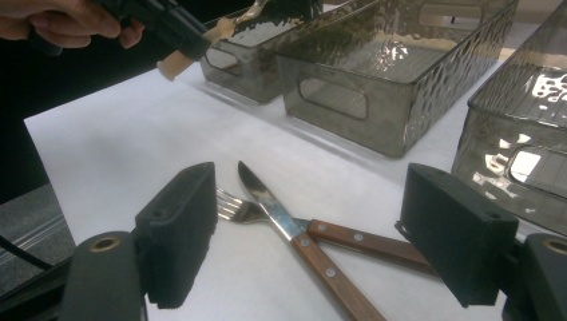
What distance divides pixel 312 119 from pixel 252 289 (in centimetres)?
19.0

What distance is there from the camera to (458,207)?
7.4 centimetres

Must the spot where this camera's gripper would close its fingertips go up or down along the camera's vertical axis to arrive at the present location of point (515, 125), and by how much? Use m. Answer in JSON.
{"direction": "up", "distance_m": 0.027}

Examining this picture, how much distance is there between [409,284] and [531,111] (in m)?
0.24

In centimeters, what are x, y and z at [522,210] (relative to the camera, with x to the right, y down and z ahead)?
(16.3, 3.4, 19.6)

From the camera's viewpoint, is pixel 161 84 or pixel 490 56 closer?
pixel 490 56

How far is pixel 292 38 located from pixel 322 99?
0.354 ft

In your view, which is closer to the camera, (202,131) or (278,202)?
(278,202)

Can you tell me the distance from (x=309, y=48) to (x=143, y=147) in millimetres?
227

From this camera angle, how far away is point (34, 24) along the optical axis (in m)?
0.24

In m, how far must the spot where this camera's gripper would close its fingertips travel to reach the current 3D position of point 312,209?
0.13

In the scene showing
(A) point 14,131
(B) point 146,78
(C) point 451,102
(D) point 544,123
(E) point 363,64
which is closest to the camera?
(D) point 544,123

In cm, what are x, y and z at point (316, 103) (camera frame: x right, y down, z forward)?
(3.4, -5.8, 29.8)

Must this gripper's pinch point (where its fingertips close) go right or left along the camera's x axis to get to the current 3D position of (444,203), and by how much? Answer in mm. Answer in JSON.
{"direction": "right", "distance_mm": 35}

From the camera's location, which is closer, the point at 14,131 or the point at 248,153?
the point at 248,153

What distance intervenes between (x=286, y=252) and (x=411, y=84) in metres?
0.15

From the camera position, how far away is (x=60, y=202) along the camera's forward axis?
11.37 inches

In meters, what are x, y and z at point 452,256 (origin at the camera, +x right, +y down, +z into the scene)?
(0.045, 0.025, 0.077)

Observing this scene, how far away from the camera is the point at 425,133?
11.22 inches

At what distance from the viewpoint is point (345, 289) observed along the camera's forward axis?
17.3 cm

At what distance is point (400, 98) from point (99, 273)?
22.4 cm

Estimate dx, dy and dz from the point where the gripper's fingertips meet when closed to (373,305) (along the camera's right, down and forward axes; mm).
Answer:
(46, 82, 63)

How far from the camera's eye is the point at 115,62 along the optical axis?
1110mm

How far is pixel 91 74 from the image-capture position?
109.9 centimetres

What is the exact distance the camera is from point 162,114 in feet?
1.30

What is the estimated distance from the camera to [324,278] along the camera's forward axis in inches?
7.12

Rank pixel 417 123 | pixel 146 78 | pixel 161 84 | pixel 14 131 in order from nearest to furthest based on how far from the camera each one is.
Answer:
pixel 417 123
pixel 161 84
pixel 146 78
pixel 14 131
